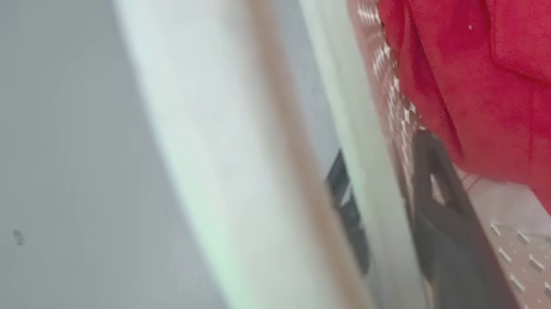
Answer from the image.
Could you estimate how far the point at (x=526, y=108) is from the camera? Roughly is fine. around 18 centimetres
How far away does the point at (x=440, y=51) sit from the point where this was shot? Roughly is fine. around 20 centimetres
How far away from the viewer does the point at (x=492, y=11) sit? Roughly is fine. around 17 centimetres
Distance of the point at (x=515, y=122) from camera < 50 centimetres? yes
